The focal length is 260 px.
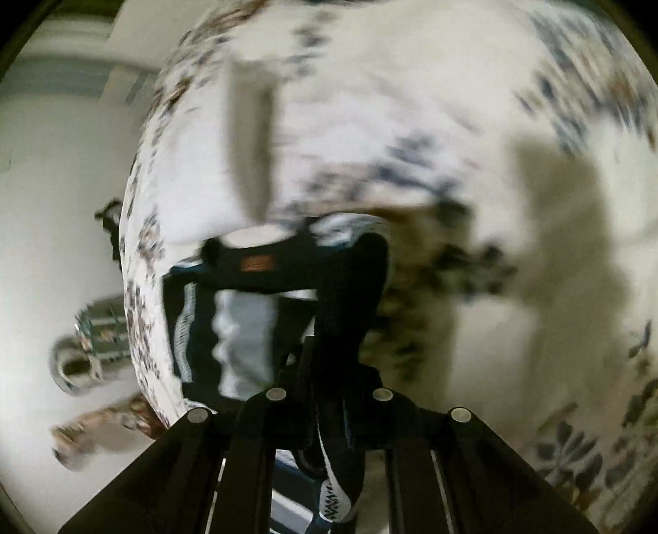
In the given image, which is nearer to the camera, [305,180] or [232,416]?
[232,416]

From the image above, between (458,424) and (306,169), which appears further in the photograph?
(306,169)

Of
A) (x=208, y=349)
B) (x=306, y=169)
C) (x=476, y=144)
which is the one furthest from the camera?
(x=208, y=349)

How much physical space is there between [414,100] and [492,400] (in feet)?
0.63

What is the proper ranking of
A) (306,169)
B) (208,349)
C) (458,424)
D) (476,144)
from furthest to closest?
(208,349) → (306,169) → (476,144) → (458,424)

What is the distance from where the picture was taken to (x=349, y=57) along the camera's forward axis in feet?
0.49

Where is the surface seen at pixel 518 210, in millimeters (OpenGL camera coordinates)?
(100, 31, -105)

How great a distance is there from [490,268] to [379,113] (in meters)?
0.12

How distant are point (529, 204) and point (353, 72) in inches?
5.99

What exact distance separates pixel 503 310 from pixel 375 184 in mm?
107

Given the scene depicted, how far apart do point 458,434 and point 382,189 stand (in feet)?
0.45

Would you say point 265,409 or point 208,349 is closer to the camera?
point 265,409

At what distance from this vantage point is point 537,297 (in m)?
0.10

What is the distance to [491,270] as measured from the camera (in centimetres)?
11.8

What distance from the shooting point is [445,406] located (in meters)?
0.13

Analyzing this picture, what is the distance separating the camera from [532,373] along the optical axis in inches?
3.98

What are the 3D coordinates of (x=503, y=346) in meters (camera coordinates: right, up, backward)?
(0.098, -0.043, -0.113)

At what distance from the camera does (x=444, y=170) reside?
12.8 centimetres

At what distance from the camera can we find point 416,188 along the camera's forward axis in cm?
13.9

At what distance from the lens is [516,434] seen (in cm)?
10.1

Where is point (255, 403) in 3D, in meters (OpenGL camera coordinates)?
(-0.025, -0.046, -0.074)

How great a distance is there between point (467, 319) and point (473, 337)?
0.037 ft

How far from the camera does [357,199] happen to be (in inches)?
6.31
